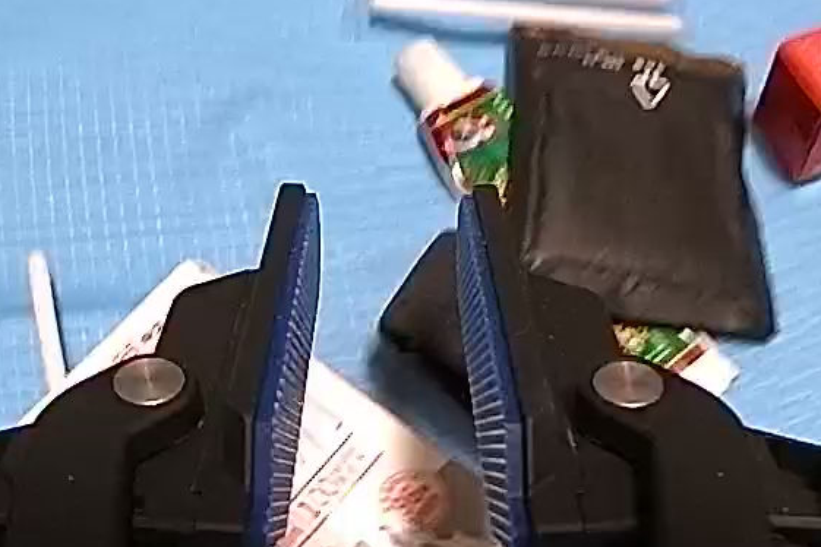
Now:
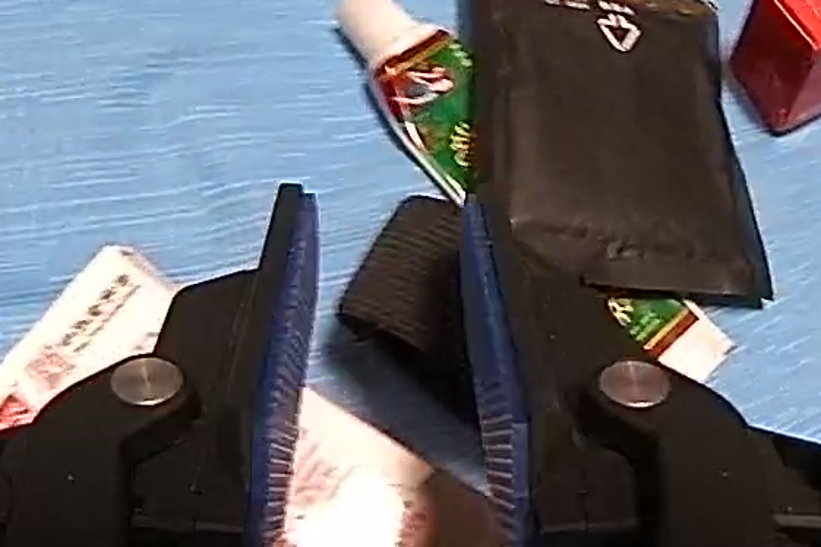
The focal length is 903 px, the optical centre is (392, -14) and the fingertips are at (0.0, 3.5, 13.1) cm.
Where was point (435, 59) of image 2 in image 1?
[481, 109]
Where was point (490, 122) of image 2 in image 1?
[528, 168]
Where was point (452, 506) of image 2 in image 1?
[461, 492]
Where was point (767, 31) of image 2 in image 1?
[785, 90]
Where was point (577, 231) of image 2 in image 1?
[598, 267]
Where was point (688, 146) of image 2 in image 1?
[706, 194]
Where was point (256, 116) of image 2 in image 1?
[318, 155]
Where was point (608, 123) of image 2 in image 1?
[633, 171]
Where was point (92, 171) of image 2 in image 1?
[171, 199]
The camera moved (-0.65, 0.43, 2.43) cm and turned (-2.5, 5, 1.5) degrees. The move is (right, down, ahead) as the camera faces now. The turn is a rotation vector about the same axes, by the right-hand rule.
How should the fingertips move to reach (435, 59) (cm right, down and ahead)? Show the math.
Same point in image 1: (481, 109)
Lens distortion: small
Corrected for the turn = (481, 109) rotated by (2.5, -5, -1.5) degrees = (404, 67)
Disparity in x = 404 - 435 = -31 px
Pixels from centre = 404 - 392 = 12 px
Depth = (focal length * move right - pixels from centre * move ahead) / disparity = (903 * (-0.65) - 12 * 2.43) / (-31) = (-586.95 - 29.16) / (-31) = -616.11 / (-31) = 19.9 cm
Right of the camera = (x - centre x) * depth / focal length = (435 - 392) * 19.9 / 903 = 0.9 cm
Down from the camera = (y - centre y) * depth / focal length = (59 - (-14)) * 19.9 / 903 = 1.6 cm
From the fingertips = (right, down, depth) - fingertips = (0.9, 1.6, 19.9) - (0.0, 3.5, 13.1) = (0.9, -1.9, 6.8) cm
Between the fingers? no
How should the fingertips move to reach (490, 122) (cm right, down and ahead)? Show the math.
Same point in image 1: (528, 168)
Lens distortion: small
Corrected for the turn = (528, 168) rotated by (2.5, -5, -1.5) degrees = (452, 123)
Disparity in x = 452 - 490 = -38 px
Pixels from centre = 452 - 392 = 60 px
Depth = (focal length * move right - pixels from centre * move ahead) / disparity = (903 * (-0.65) - 60 * 2.43) / (-38) = (-586.95 - 145.8) / (-38) = -732.75 / (-38) = 19.3 cm
Right of the camera = (x - centre x) * depth / focal length = (490 - 392) * 19.3 / 903 = 2.1 cm
Down from the camera = (y - centre y) * depth / focal length = (122 - (-14)) * 19.3 / 903 = 2.9 cm
From the fingertips = (right, down, depth) - fingertips = (2.1, 2.9, 19.3) - (0.0, 3.5, 13.1) = (2.1, -0.6, 6.2) cm
Between the fingers? no
